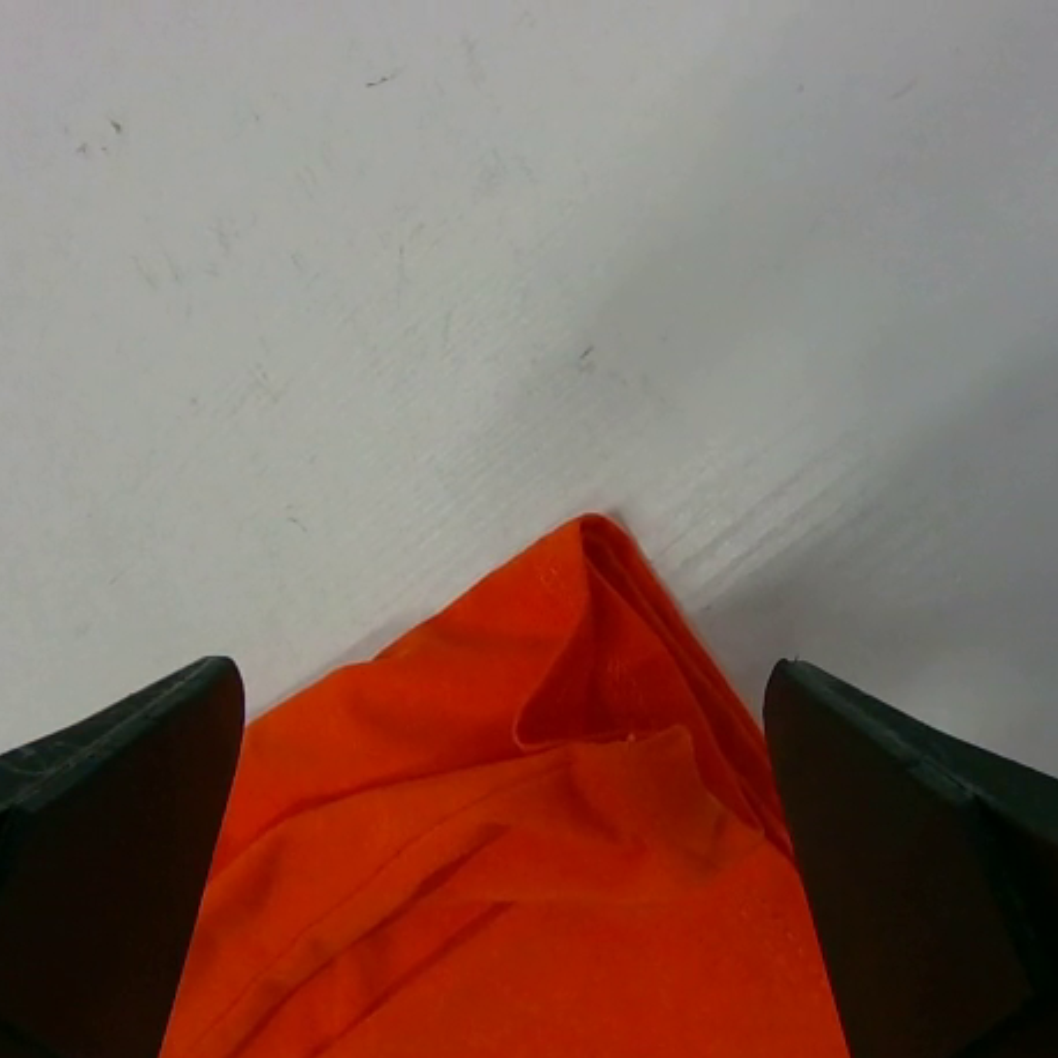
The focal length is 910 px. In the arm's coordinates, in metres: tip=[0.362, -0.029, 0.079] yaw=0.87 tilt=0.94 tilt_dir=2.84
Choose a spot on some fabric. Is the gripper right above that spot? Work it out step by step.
Fabric: at (504, 883)
Where the gripper would land: (634, 624)
Gap right in the image ≈ -0.029 m
Gap up in the image ≈ -0.064 m
Image right, in the arm's axes = (cos(yaw), sin(yaw)) = (cos(0.87), sin(0.87)) = (0.645, 0.764)
Image up, in the arm's axes = (-sin(yaw), cos(yaw)) = (-0.764, 0.645)
Move = gap right · image right + gap up · image up = -0.029 · (0.645, 0.764) + (-0.064) · (-0.764, 0.645) = (0.030, -0.063) m
New position = tip + move = (0.362, -0.029) + (0.030, -0.063) = (0.392, -0.092) m
Distance to move = √(0.030² + (-0.063)²) = 0.070 m
Lined up (within 0.02 m)? 0.070 ≥ 0.02, so no
